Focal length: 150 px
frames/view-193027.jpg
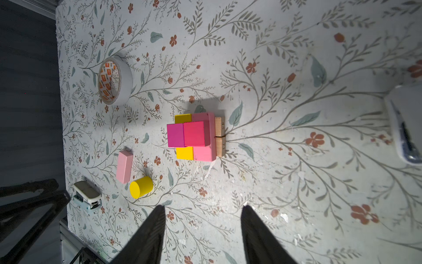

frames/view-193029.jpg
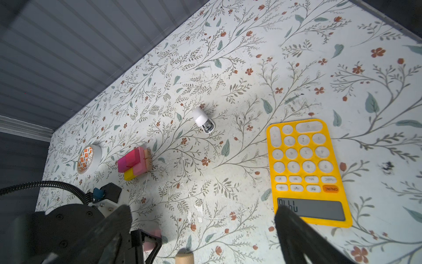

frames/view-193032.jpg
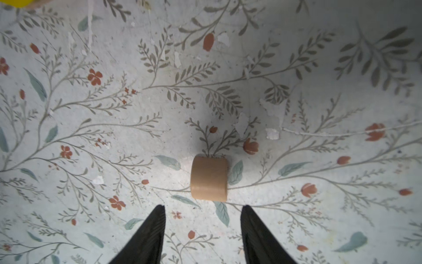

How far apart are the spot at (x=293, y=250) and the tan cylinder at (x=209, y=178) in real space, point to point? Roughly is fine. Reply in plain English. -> The tan cylinder at (x=209, y=178) lies at a distance from the spot at (x=293, y=250) of about 4 in.
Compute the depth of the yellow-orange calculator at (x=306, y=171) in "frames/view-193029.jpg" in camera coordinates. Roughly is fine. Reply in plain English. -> Measured from the camera, the yellow-orange calculator at (x=306, y=171) in "frames/view-193029.jpg" is 8 in away.
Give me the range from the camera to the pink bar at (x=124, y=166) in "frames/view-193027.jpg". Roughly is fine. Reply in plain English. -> The range from the camera to the pink bar at (x=124, y=166) in "frames/view-193027.jpg" is 12 in.
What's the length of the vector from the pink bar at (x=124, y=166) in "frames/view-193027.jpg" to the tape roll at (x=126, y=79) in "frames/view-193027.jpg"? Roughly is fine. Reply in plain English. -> Between the pink bar at (x=124, y=166) in "frames/view-193027.jpg" and the tape roll at (x=126, y=79) in "frames/view-193027.jpg", the distance is 7 in.
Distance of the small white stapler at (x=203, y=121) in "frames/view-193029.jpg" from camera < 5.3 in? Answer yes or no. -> No.
